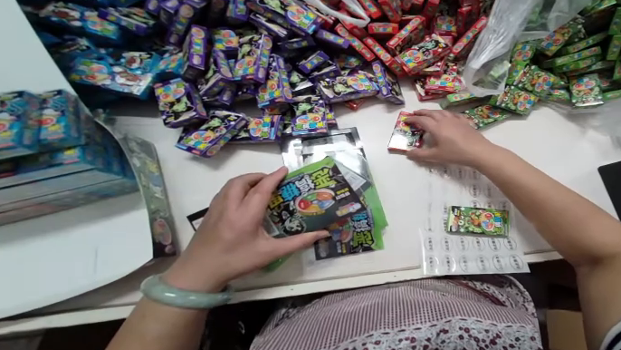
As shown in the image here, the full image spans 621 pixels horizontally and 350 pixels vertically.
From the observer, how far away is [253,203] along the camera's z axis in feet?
1.043

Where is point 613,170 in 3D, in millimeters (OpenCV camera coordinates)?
(441, -3, 313)

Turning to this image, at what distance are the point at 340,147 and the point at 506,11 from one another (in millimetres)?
310

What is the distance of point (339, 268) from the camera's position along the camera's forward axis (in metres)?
0.385

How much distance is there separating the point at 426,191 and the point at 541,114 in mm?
272

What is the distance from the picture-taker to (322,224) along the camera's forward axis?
32.8 cm

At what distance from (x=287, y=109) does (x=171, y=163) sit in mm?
176

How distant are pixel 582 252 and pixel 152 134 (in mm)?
568

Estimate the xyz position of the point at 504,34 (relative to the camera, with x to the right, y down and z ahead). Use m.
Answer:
(0.212, -0.215, 0.268)

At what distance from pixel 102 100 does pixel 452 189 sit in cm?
50.6

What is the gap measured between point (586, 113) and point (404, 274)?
44.6 cm

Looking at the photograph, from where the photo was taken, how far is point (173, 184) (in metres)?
0.476

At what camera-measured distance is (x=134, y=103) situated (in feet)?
1.687

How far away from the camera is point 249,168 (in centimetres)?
45.7

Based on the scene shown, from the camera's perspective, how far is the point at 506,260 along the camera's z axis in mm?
325

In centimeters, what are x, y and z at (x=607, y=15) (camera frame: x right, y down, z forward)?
(42.6, -31.9, 28.9)

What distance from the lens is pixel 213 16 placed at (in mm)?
452

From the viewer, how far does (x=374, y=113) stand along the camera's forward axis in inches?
17.47
